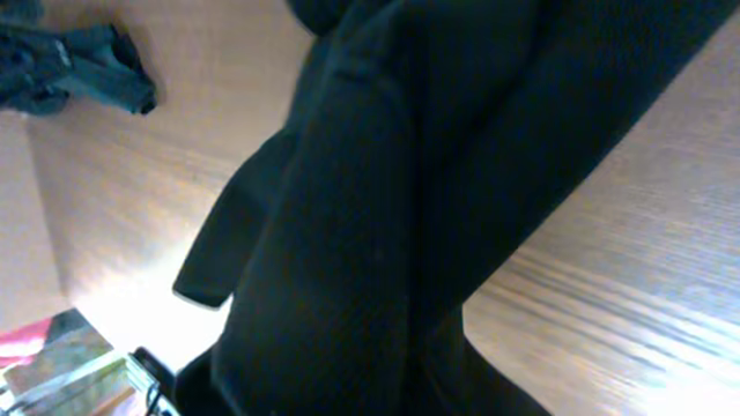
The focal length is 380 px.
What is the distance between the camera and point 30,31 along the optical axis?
142 millimetres

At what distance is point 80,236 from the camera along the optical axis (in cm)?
63.4

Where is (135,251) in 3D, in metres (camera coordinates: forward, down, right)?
(0.511, 0.061, -0.317)

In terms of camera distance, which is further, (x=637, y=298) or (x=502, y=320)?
(x=502, y=320)

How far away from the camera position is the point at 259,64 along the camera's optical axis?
0.963ft

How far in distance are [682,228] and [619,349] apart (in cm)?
6.9

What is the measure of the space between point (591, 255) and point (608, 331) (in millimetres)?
40

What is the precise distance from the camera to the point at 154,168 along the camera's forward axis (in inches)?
16.91

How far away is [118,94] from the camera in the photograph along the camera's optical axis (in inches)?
14.85

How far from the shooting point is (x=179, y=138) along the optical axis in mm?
383

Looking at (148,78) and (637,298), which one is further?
(148,78)

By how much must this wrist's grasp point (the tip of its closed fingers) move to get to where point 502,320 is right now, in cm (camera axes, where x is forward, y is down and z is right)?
(12.7, 3.3, 8.1)

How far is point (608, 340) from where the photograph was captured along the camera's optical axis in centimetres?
19.0

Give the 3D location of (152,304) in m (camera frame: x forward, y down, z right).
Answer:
(0.520, 0.136, -0.299)

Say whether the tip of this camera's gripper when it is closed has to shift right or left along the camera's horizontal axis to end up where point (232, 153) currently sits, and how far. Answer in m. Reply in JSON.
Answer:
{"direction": "left", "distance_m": 0.120}

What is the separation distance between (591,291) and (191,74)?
36.1 centimetres

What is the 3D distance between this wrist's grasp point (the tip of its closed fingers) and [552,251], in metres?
0.143

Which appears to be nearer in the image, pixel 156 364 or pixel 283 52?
pixel 283 52

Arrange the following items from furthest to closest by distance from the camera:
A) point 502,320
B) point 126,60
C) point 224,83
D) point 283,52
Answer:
1. point 126,60
2. point 224,83
3. point 283,52
4. point 502,320

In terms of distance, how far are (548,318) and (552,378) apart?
0.037m

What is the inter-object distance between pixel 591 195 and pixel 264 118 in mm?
237

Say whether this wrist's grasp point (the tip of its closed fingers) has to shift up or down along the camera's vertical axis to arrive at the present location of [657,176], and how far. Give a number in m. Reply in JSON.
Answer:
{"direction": "up", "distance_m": 0.048}

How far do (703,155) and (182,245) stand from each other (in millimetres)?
452

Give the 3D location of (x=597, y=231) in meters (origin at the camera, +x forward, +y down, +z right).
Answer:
(0.183, 0.012, 0.113)

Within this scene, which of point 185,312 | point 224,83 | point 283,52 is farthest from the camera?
point 185,312

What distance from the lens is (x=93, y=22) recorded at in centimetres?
43.8

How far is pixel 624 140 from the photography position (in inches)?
6.64
